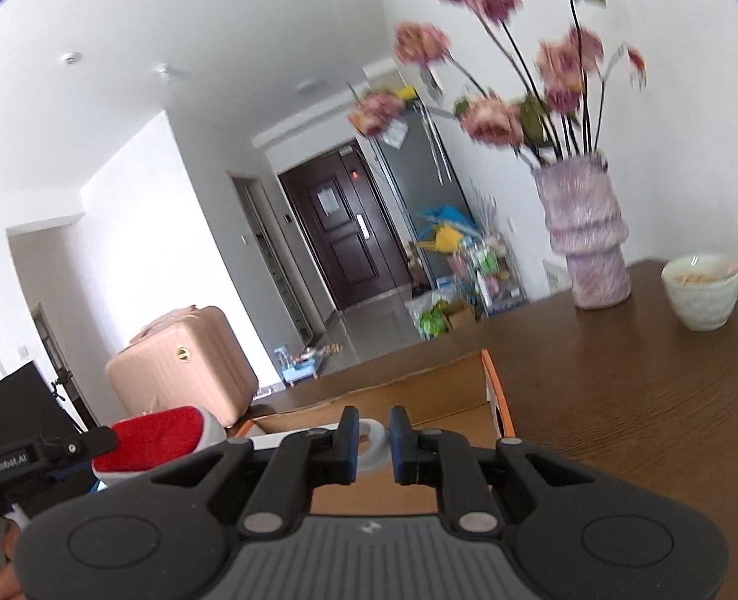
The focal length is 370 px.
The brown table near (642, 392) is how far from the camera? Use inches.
Around 11.5 inches
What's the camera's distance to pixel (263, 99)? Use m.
Around 3.331 meters
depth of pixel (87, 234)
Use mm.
Around 2851 millimeters
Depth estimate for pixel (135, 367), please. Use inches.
Around 24.7 inches
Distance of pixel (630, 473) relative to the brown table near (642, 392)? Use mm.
Around 114 millimeters
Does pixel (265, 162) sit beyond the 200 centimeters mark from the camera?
Yep
